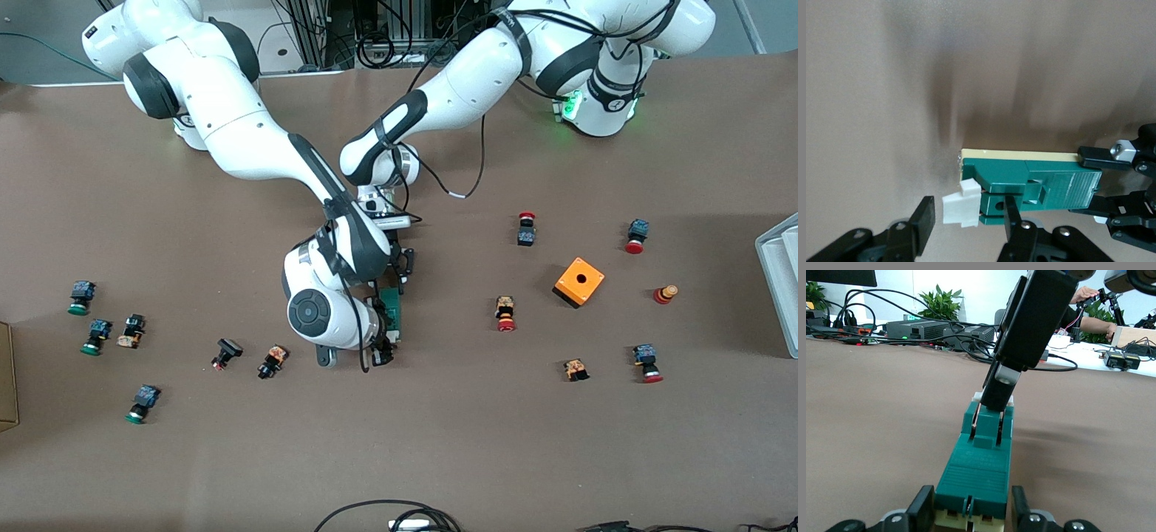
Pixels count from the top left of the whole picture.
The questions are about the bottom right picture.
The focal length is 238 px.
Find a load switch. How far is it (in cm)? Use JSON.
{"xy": [978, 471], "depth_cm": 15.7}
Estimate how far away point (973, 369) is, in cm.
50.1
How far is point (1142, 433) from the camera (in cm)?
30.0
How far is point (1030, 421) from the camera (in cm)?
30.2
